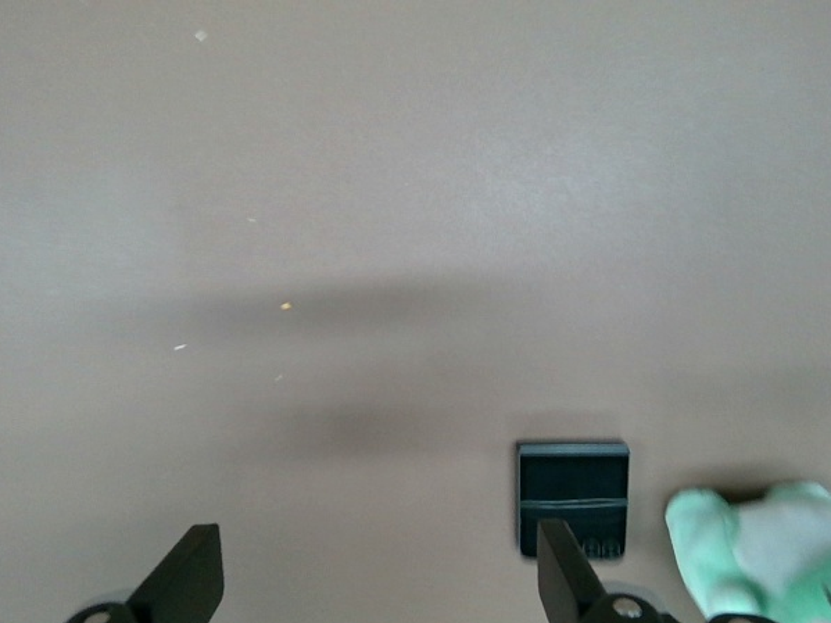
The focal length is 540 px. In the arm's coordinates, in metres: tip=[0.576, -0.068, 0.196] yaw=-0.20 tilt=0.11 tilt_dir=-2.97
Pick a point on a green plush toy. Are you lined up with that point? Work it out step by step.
Green plush toy: pixel (774, 558)
Spot straight below the gripper: (428, 375)
Error right in the image ≈ 0.179 m
Error up in the image ≈ -0.069 m
Image right, in the arm's axes = (cos(yaw), sin(yaw)) = (cos(-0.20), sin(-0.20)) = (0.980, -0.199)
Image up, in the arm's axes = (-sin(yaw), cos(yaw)) = (0.199, 0.980)
Move = error right · image right + error up · image up = 0.179 · (0.980, -0.199) + (-0.069) · (0.199, 0.980) = (0.162, -0.103) m
Goal = tip + move = (0.576, -0.068) + (0.162, -0.103) = (0.738, -0.171) m
Length of the move = √(0.162² + (-0.103)²) = 0.192 m
Lined up (within 0.02 m)? 0.192 ≥ 0.02, so no
